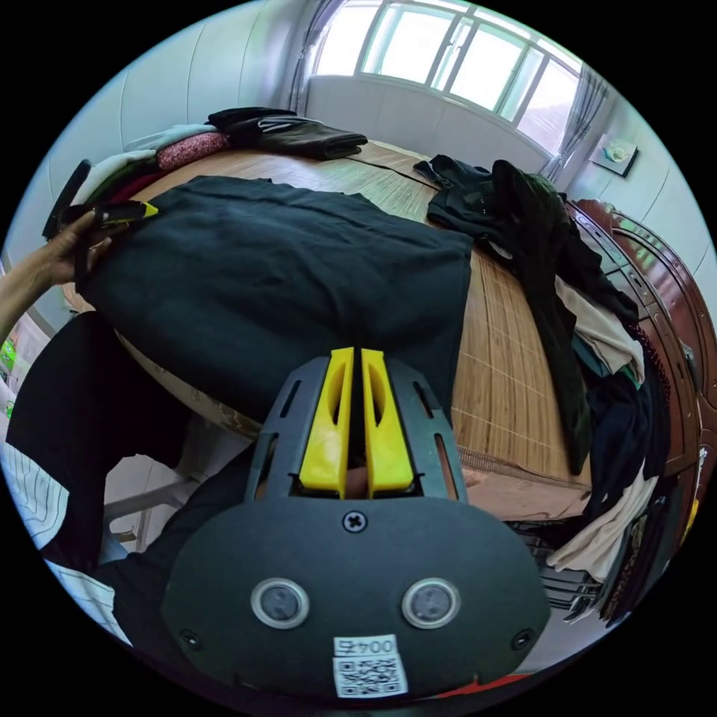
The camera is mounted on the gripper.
Question: hey which is further back, point (535,398) or point (489,473)
Tell me briefly.
Answer: Point (535,398), by depth.

Question: How far away from the viewer does point (490,405) sit? Tell me briefly.
Answer: 19.1 cm from the camera.

Question: Checking: how far is point (225,294) from my camera right now? Tell me briefly.
Answer: Roughly 15.5 cm from the viewpoint.

Question: What's the camera's distance to point (178,331)? Tell me briefly.
Answer: Approximately 13.4 cm.

Question: Is the distance from the camera to point (335,328) smaller than the distance from the camera to point (512,336)? Yes or no?
Answer: yes

